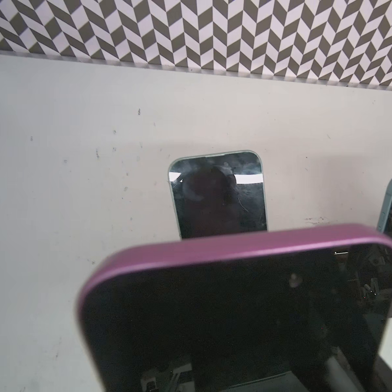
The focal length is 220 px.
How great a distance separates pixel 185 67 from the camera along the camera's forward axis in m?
0.478

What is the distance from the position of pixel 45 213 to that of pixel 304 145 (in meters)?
0.392

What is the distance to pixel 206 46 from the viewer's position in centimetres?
43.7

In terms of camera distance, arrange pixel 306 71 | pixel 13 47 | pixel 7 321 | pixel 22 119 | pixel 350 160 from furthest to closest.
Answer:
pixel 13 47 > pixel 306 71 > pixel 22 119 > pixel 350 160 > pixel 7 321

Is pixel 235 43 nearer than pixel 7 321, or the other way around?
pixel 7 321

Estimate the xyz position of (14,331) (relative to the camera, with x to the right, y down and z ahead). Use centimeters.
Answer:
(-18.4, 13.4, 27.3)

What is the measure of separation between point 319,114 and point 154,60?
335 millimetres

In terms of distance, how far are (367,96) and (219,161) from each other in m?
0.441

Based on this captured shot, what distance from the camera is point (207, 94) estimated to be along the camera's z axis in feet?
1.380

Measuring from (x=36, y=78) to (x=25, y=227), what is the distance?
251mm

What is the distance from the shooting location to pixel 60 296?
0.284m

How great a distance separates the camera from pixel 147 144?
0.378 meters

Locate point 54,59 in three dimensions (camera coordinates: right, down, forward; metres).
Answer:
(-0.231, -0.216, 0.468)

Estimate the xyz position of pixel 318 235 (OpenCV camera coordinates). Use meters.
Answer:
(0.033, 0.010, 0.054)

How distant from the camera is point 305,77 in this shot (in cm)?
44.8

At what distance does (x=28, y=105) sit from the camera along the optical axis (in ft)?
1.383

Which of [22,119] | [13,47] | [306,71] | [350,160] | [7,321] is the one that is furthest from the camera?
[13,47]

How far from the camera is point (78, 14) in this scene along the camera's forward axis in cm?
43.7

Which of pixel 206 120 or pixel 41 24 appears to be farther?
pixel 41 24

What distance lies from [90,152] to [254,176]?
282mm

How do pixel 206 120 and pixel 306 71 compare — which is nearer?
pixel 206 120

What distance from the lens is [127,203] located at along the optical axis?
1.090ft

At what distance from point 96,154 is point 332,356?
0.376 metres
